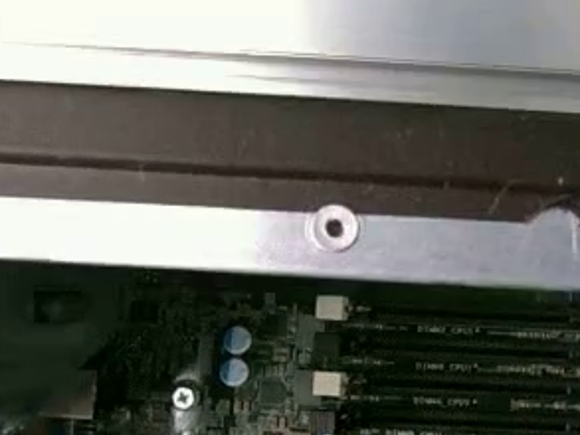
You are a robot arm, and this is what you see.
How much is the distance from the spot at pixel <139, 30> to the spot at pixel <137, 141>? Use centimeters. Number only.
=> 19.8
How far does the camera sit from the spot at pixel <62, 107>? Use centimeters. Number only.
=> 8.5
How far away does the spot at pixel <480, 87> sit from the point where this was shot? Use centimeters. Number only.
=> 25.6
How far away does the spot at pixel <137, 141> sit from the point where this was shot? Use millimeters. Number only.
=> 84
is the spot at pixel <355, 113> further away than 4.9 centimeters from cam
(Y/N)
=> Y
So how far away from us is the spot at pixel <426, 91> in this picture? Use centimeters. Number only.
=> 25.8
